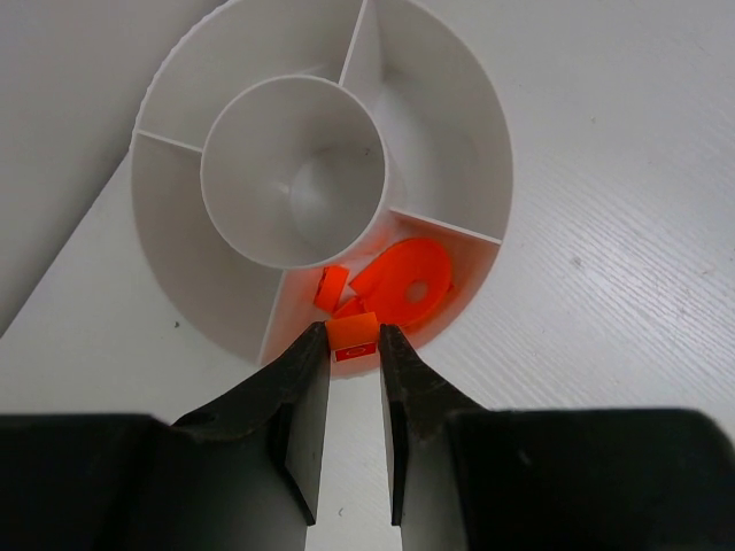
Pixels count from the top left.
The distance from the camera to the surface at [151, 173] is 18 cm.
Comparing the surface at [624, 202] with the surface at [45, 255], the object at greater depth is the surface at [45, 255].
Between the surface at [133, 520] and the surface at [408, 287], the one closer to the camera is the surface at [133, 520].
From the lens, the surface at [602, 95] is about 24 cm away.
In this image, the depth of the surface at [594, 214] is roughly 24 cm.
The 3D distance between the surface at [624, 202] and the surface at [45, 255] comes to 35 cm.
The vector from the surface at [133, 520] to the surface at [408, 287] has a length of 19 cm.
